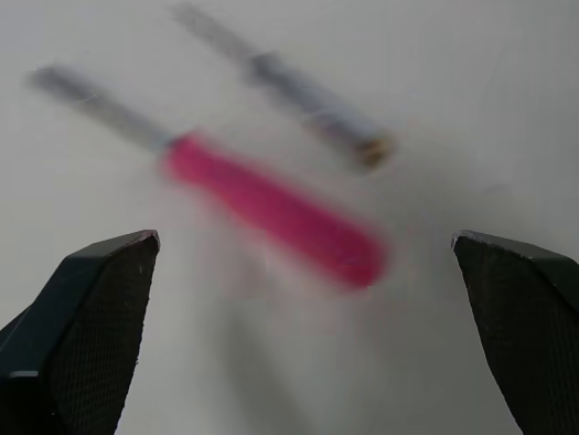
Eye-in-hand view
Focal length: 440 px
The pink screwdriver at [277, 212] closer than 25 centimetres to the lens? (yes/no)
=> Yes
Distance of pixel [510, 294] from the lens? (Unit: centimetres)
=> Somewhere near 8.1 centimetres.
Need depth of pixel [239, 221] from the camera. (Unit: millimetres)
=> That's 151 millimetres.
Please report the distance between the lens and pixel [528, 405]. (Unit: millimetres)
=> Looks like 75 millimetres.
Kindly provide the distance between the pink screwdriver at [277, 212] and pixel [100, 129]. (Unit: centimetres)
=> That's roughly 8.4 centimetres.
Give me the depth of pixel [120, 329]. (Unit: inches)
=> Its depth is about 3.0 inches.
